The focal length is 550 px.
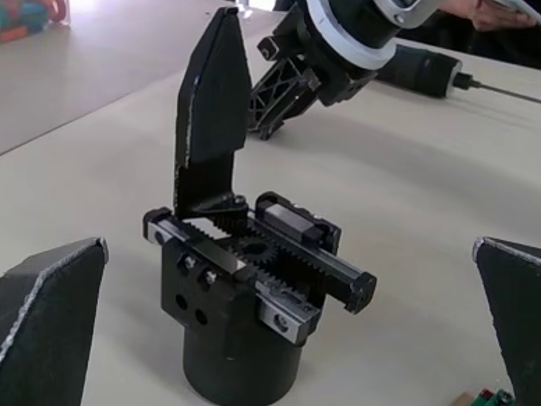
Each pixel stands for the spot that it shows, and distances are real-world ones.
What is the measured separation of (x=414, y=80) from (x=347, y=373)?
14.73 inches

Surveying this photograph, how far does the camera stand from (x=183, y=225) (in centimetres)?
19.8

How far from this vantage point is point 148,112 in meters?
0.424

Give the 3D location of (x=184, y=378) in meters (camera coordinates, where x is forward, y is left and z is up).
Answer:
(0.217, 0.034, -0.070)

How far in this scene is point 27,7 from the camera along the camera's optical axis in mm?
523

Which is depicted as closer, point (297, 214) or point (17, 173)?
point (297, 214)

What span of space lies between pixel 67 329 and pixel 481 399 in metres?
0.181

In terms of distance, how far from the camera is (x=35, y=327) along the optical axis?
70 millimetres

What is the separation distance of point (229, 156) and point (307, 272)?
0.051m

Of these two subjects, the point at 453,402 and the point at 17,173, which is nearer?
the point at 453,402

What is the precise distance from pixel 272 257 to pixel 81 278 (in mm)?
111

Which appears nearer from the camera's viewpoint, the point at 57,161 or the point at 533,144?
the point at 57,161

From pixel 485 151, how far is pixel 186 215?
31.3 cm

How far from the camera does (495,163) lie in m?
0.419

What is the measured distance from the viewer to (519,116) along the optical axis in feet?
1.676

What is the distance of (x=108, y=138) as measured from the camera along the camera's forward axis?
379mm

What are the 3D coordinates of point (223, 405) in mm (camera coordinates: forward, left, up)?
(207, 18, -76)

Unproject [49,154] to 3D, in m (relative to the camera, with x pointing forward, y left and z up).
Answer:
(0.356, 0.144, 0.032)

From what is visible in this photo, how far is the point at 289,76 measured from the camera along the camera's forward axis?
14.25 inches

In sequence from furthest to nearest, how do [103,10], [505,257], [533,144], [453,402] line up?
[103,10]
[533,144]
[453,402]
[505,257]

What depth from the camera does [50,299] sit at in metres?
0.076

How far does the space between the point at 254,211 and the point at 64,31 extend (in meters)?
0.449

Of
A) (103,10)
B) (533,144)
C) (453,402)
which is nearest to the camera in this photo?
(453,402)
